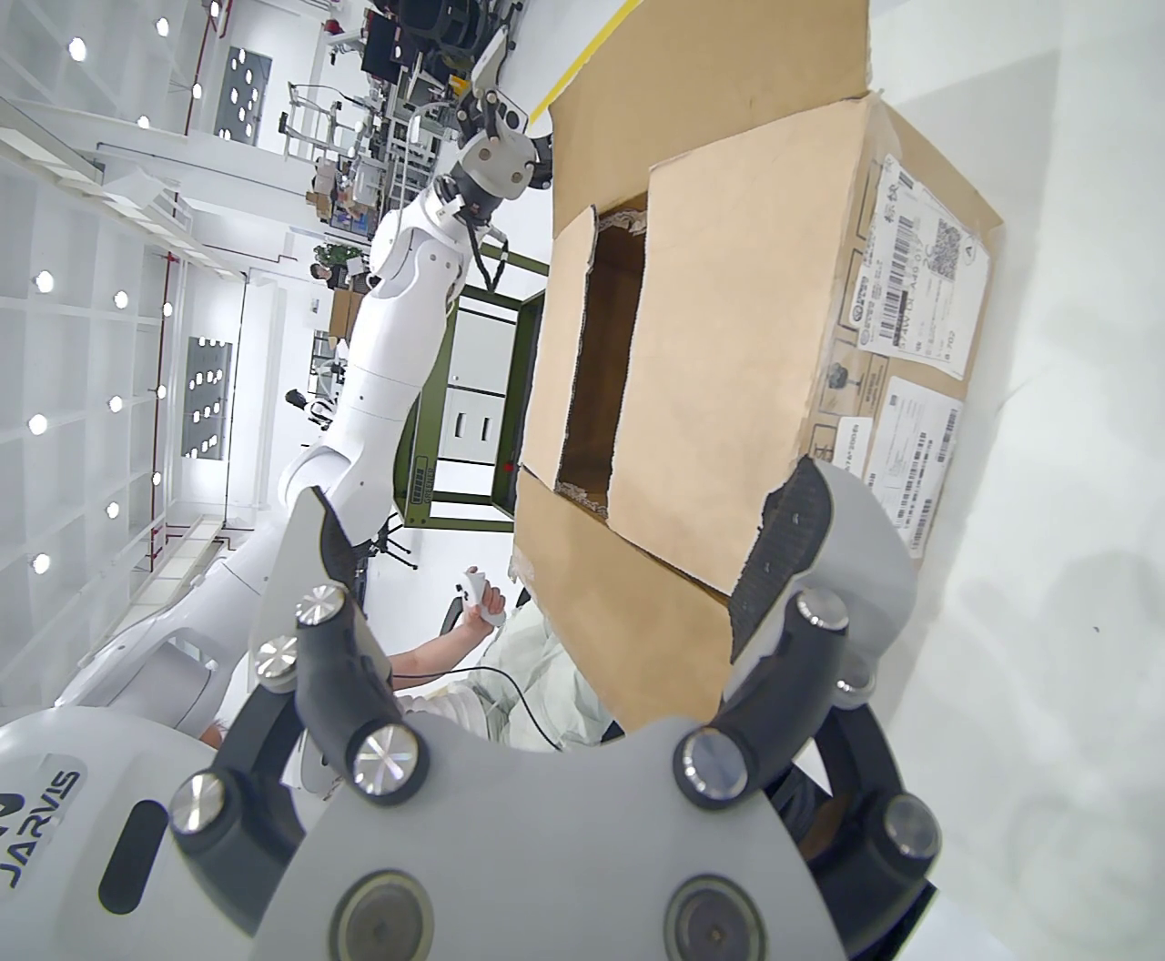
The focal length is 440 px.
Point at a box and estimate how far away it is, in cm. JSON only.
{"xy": [705, 345], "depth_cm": 23.6}
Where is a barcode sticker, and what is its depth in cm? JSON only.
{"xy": [920, 288], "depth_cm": 20.9}
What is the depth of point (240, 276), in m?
6.008
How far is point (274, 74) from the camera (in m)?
4.846
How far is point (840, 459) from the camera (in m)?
0.209
